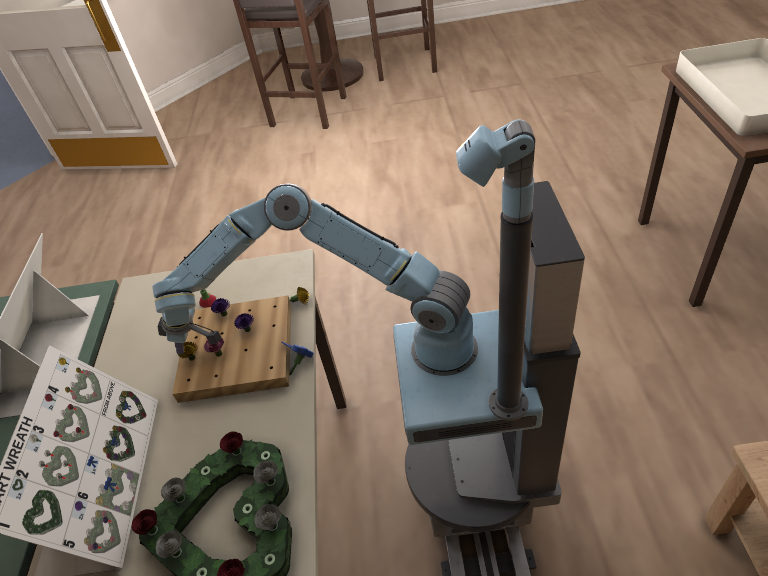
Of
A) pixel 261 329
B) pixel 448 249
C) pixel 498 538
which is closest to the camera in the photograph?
pixel 261 329

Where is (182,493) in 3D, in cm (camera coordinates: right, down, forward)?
(-43.0, 43.8, 127.1)

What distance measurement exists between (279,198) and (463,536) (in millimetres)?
1347

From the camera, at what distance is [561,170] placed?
3341 millimetres

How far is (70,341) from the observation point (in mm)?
1730

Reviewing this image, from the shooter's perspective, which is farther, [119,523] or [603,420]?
[603,420]

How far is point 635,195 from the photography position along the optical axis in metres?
3.112

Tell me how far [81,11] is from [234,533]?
3.055 m

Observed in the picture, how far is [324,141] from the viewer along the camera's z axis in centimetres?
387.0

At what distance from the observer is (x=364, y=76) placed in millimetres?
4447

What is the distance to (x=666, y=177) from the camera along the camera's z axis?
3.184m

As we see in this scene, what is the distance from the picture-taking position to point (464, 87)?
4143 mm

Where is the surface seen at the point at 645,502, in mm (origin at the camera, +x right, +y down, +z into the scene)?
(877, 720, 2000)

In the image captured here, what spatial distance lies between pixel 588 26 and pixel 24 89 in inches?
155.35

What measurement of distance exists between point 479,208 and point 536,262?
209.4 cm

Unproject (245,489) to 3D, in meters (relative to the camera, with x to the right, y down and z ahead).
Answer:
(-0.311, 0.452, 1.337)

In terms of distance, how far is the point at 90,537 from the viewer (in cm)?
121.8

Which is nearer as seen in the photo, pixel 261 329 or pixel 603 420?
pixel 261 329

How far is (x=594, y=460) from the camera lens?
6.973ft

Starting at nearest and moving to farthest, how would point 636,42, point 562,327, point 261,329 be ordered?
1. point 562,327
2. point 261,329
3. point 636,42

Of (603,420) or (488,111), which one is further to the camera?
(488,111)

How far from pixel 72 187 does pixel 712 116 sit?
362.5cm

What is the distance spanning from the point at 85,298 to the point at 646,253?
237.4cm
